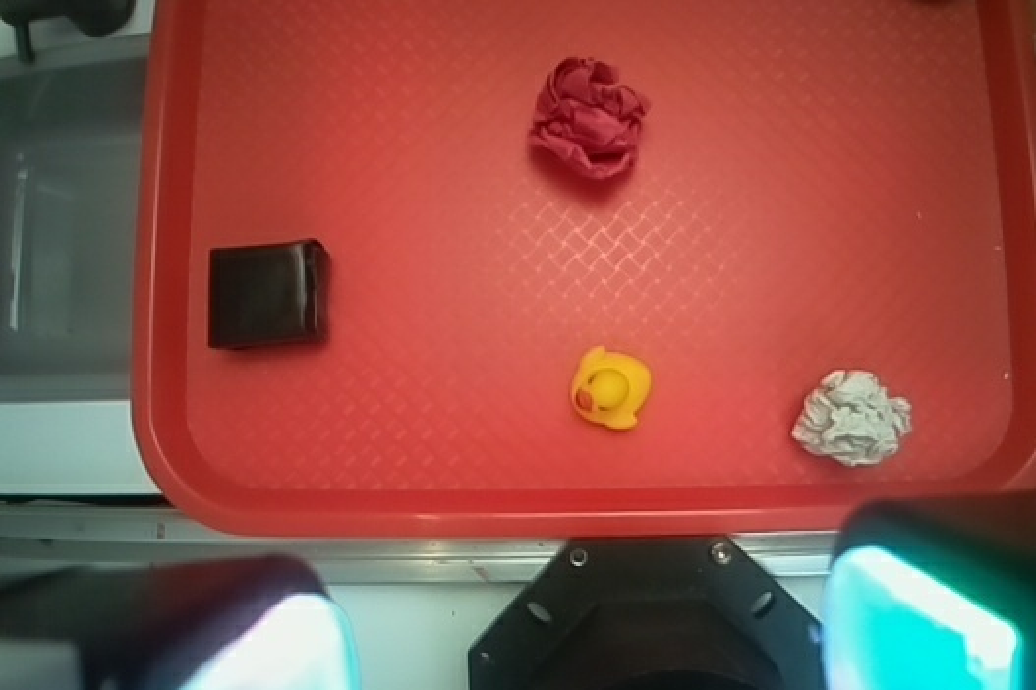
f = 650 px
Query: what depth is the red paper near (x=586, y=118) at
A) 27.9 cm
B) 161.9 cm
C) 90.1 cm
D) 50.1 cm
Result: A
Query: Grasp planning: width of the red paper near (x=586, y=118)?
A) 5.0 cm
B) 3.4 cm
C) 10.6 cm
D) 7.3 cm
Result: A
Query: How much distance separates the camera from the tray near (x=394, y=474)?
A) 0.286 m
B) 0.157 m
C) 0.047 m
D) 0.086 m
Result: A
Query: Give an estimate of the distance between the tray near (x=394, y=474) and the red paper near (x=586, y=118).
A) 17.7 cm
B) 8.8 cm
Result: A
